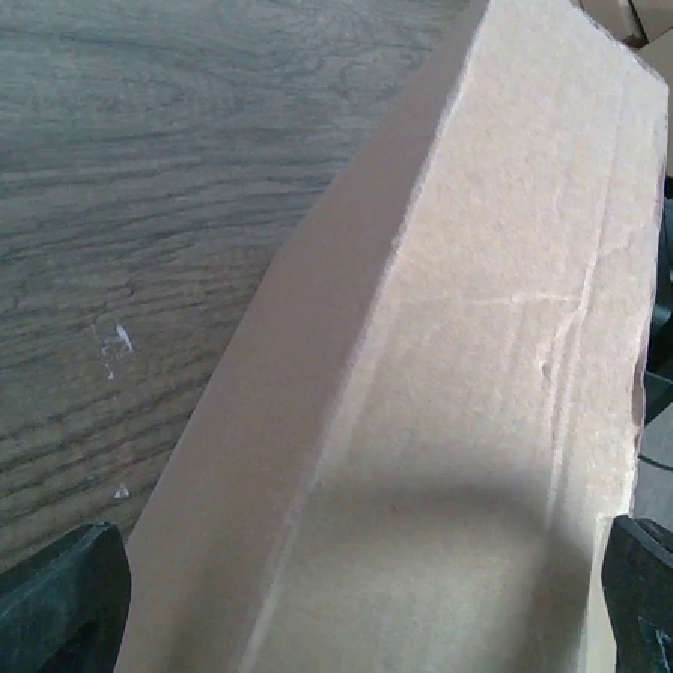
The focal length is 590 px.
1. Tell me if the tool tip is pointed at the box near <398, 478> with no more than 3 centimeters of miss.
Yes.
